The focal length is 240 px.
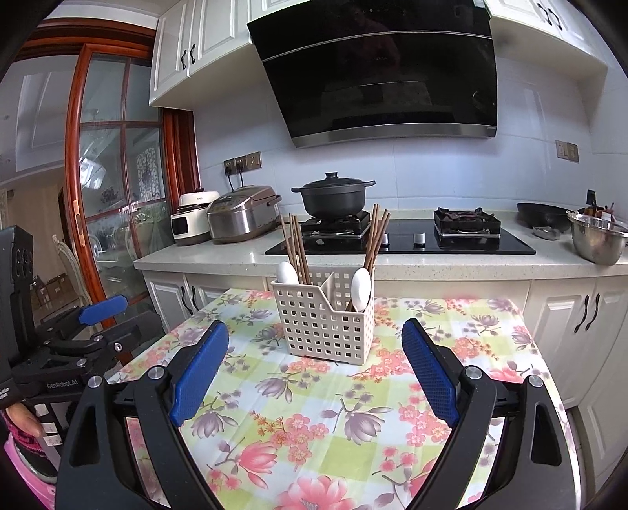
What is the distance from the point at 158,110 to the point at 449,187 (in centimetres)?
172.8

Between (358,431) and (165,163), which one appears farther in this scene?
(165,163)

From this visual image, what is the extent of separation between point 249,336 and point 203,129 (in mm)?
1355

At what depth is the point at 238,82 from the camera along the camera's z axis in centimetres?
97.3

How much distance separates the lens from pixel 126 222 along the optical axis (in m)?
1.06

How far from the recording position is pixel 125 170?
95.9cm

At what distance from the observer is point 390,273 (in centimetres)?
53.1

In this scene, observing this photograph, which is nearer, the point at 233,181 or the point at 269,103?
the point at 269,103

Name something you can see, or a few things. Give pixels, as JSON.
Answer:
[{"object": "glass door", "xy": [114, 204]}]

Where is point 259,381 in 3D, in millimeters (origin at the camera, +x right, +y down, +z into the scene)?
(-92, 201, 355)

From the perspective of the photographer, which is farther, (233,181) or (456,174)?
(233,181)

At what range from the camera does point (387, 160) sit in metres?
0.98

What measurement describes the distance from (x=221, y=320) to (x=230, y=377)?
0.723ft

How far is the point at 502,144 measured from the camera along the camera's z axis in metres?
0.75

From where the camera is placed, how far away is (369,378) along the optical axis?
336mm

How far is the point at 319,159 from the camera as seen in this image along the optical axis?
1.08 meters

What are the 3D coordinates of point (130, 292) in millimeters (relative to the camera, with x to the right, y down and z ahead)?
(-1069, 187, 1089)

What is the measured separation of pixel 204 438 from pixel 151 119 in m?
1.63
